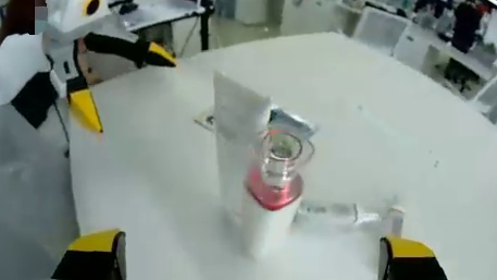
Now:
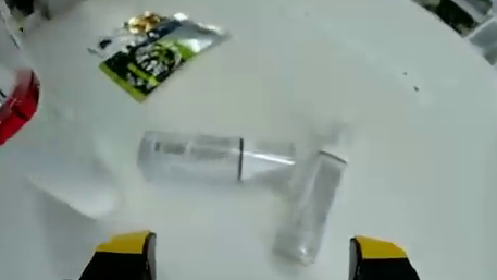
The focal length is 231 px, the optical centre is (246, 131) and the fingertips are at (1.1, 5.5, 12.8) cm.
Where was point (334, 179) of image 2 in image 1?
[399, 224]
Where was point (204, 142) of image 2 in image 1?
[335, 206]
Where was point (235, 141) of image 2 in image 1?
[350, 205]
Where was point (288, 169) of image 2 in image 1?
[378, 221]
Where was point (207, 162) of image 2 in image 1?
[339, 218]
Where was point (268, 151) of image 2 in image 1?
[368, 211]
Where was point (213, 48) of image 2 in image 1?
[308, 139]
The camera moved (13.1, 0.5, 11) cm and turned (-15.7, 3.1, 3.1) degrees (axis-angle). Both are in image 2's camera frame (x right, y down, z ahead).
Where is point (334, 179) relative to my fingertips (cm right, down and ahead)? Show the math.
In image 1: (399, 224)
Lens distortion: too large to triangulate
Depth by eye: about 15.8 cm
Right of the camera: about 6.5 cm
Down from the camera: about 3.5 cm
Offset = (right, down, depth) - fingertips = (6.5, 3.5, 15.8) - (1.1, 5.5, 12.8) = (5.4, -2.0, 3.0) cm
Between the fingers? no
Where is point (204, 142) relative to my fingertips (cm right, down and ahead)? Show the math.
In image 1: (335, 206)
Lens distortion: too large to triangulate
Depth by eye: about 17.2 cm
Right of the camera = (x - centre x) * depth / focal length = (204 - 246) * 17.2 / 231 = -3.1 cm
Down from the camera = (y - centre y) * depth / focal length = (142 - 131) * 17.2 / 231 = 0.8 cm
Offset = (right, down, depth) - fingertips = (-3.1, 0.8, 17.2) - (1.1, 5.5, 12.8) = (-4.2, -4.7, 4.4) cm
Between the fingers? no
